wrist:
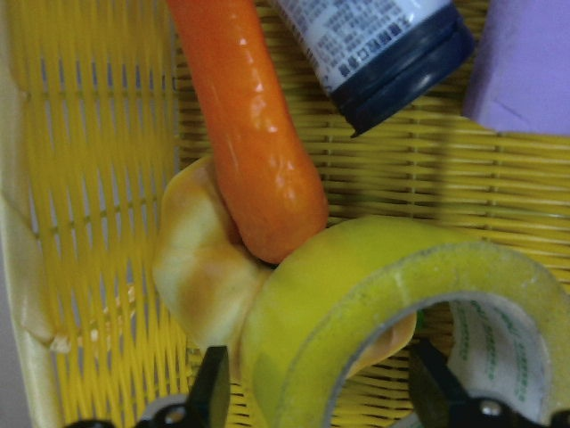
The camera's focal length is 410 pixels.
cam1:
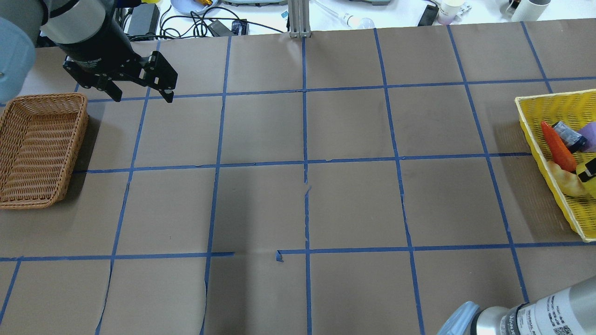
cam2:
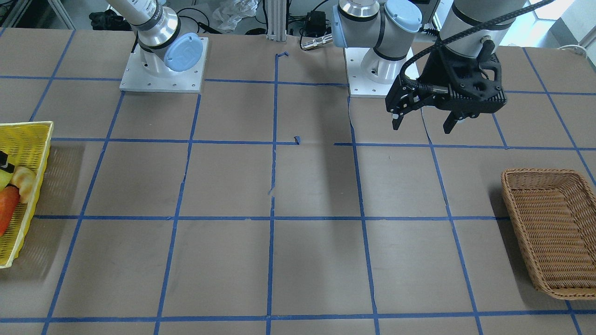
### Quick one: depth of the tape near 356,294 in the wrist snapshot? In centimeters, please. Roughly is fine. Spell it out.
eleven centimetres

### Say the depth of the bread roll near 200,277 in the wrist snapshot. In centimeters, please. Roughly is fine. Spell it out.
sixteen centimetres

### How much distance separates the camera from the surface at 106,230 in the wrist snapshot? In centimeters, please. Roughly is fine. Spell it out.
sixteen centimetres

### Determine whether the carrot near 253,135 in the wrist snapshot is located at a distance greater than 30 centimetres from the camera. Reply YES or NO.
NO

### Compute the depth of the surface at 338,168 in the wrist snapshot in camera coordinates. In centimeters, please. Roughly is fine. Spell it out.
eighteen centimetres

